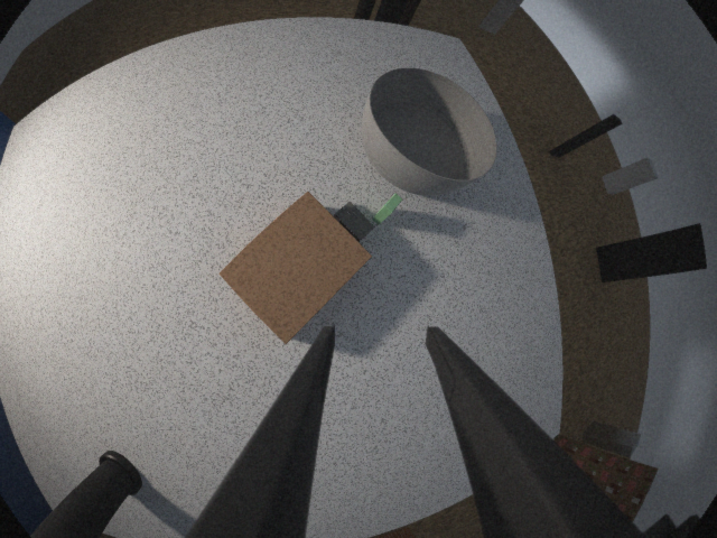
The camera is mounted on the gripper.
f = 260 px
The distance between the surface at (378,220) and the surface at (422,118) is 23.5 centimetres.
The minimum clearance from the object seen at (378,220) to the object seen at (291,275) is 5.6 centimetres.
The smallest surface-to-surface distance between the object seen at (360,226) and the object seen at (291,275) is 1.6 centimetres.
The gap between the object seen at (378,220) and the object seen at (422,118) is 3.3 centimetres.
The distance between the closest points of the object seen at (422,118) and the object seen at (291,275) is 11.0 centimetres.
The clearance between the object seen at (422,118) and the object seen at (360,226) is 6.8 centimetres.
